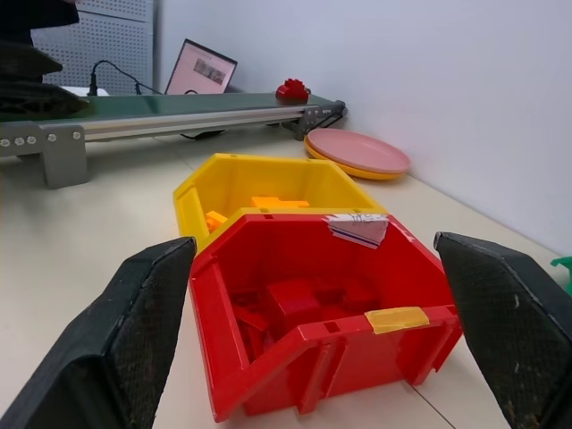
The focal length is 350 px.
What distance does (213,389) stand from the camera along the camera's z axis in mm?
187

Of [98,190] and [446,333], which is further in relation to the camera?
[98,190]

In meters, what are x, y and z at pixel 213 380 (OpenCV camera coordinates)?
(-0.037, 0.091, 0.192)

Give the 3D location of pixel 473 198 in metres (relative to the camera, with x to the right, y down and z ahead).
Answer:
(0.333, -0.027, 0.606)

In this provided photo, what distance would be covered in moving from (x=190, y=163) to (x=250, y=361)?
362 millimetres

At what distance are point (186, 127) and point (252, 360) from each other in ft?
1.21

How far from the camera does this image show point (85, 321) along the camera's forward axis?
61 mm

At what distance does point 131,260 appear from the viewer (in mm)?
78

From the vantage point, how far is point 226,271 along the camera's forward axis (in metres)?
0.26

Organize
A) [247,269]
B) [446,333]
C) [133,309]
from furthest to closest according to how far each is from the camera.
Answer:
1. [247,269]
2. [446,333]
3. [133,309]

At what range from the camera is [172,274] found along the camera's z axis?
8.3cm

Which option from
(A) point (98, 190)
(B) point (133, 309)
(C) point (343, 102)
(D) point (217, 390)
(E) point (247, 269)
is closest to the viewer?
(B) point (133, 309)

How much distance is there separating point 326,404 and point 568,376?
203 mm

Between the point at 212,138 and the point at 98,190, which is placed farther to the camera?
the point at 212,138

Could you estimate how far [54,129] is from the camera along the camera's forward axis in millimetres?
355

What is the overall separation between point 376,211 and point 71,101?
352 millimetres

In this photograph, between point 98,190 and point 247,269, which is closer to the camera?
point 247,269

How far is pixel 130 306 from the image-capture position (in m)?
0.06

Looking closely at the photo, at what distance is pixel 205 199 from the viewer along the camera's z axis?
0.37 metres

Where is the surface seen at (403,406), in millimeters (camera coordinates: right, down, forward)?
(86, 135, 246)

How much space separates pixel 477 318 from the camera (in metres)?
0.08

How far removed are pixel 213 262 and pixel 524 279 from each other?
0.21 m

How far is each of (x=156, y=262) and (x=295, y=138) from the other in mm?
671
